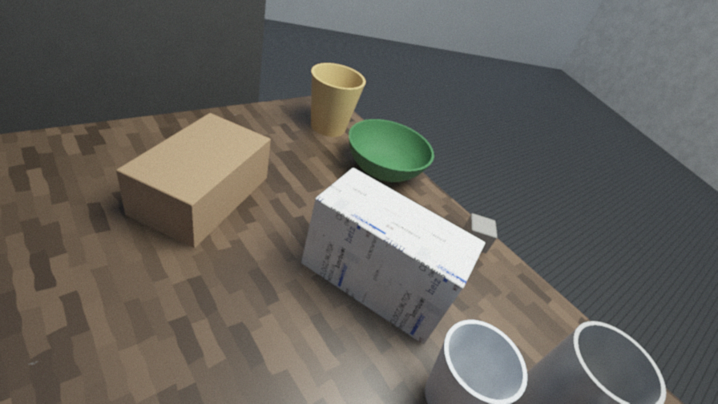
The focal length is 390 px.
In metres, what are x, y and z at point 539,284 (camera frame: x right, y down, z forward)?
(0.233, 0.106, 0.501)

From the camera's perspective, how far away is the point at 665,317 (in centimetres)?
166.8

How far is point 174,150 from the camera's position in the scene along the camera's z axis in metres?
0.427

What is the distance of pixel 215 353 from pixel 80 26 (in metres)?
0.702

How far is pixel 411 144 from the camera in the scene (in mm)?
627

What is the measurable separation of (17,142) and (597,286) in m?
1.968

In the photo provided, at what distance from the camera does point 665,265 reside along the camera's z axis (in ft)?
6.382

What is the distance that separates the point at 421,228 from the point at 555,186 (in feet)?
7.185

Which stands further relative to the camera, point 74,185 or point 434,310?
point 74,185

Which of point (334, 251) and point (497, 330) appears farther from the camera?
point (334, 251)

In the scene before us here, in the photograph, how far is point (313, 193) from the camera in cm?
52.7

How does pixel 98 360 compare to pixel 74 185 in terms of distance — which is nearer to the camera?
pixel 98 360

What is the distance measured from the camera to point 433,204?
57.1 cm

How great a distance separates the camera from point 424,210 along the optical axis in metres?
0.396

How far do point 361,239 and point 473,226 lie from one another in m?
0.199

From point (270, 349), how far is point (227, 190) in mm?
179

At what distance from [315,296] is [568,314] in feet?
1.020

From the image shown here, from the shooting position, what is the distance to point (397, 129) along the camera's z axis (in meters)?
0.631

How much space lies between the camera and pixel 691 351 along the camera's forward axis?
155.6 centimetres

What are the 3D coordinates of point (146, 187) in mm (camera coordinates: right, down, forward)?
(-211, -14, 385)

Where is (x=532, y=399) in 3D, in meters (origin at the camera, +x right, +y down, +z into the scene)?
(0.152, 0.174, 0.341)
